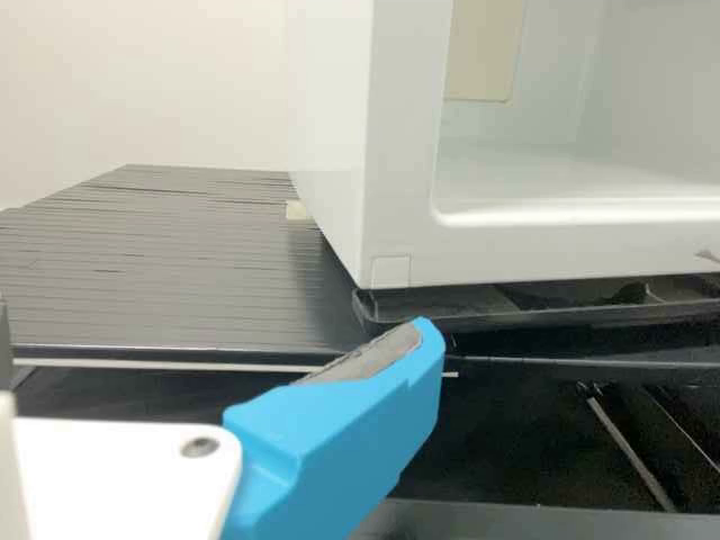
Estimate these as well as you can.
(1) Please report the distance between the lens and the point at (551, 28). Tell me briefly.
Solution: The point at (551, 28) is at a depth of 46.0 cm.
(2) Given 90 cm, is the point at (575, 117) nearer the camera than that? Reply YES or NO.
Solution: YES
